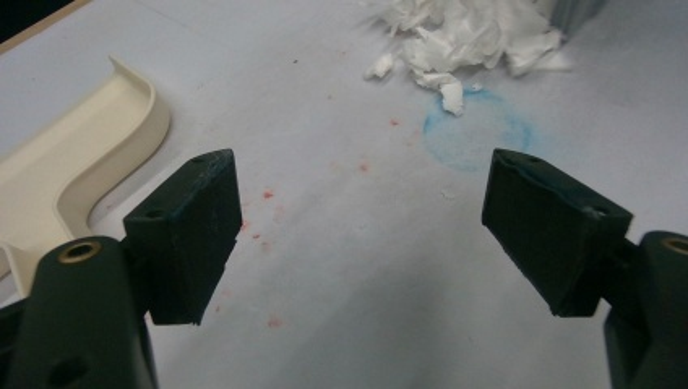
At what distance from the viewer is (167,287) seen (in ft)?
0.24

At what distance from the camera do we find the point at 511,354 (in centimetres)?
10.8

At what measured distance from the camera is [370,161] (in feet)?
0.53

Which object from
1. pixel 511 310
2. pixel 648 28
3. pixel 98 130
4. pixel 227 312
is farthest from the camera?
pixel 98 130

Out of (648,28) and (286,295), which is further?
(648,28)

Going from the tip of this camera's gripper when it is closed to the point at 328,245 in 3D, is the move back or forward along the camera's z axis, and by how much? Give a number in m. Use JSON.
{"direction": "forward", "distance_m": 0.034}

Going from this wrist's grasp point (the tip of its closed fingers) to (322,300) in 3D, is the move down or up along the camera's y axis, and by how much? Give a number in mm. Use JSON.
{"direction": "down", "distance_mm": 44}

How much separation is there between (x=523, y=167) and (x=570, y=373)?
6.4cm

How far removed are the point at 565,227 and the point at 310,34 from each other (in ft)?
0.66

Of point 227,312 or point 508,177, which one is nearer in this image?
point 508,177

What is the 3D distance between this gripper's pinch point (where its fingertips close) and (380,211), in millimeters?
41

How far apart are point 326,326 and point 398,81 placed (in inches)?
5.02

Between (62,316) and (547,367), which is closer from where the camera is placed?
(62,316)

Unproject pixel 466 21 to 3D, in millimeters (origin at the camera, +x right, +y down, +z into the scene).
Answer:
(63, -90, 181)

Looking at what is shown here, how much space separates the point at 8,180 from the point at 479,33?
283 mm

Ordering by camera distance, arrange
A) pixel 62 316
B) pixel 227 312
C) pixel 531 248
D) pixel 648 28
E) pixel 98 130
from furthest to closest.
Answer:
pixel 98 130
pixel 648 28
pixel 227 312
pixel 531 248
pixel 62 316

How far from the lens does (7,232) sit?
7.28 inches

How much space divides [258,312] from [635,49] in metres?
0.20

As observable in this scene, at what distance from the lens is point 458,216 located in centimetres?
13.7

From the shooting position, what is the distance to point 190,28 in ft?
0.89

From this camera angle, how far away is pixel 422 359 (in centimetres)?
11.2

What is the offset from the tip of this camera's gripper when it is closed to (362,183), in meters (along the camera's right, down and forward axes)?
(0.003, 0.000, 0.047)

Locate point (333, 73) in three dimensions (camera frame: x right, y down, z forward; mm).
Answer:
(-6, -69, 201)

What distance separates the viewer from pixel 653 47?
0.533 feet

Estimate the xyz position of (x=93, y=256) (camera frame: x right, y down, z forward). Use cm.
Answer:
(-4.9, 1.2, 6.8)

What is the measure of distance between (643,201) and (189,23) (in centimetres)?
30.7

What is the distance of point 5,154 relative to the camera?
0.22 meters
